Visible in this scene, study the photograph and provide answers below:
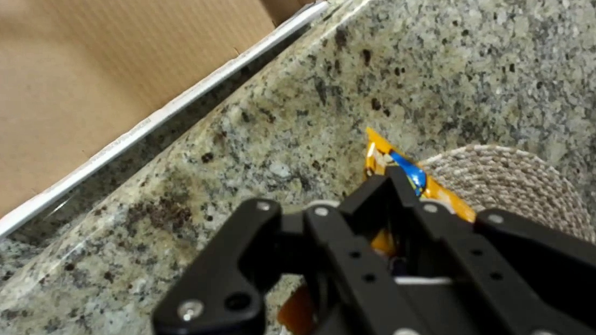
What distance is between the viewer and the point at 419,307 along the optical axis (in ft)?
0.254

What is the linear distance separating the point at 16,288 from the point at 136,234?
0.066 metres

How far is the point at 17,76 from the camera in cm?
29.9

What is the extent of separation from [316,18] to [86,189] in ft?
0.818

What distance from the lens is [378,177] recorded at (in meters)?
0.157

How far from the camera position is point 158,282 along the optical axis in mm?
245

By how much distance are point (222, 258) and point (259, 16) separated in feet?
0.984

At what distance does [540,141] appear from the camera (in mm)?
364

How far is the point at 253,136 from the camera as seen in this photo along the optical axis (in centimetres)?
25.3

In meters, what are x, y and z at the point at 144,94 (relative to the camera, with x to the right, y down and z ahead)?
(-0.127, -0.061, 0.333)

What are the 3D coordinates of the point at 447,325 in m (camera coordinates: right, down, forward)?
(0.032, 0.033, 0.084)

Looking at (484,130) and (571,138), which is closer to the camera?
(484,130)

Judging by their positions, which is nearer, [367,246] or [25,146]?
[367,246]

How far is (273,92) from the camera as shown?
25.5 cm

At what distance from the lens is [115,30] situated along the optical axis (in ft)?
1.043

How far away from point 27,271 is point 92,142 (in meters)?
0.123

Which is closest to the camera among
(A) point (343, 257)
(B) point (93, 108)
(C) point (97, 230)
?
(A) point (343, 257)
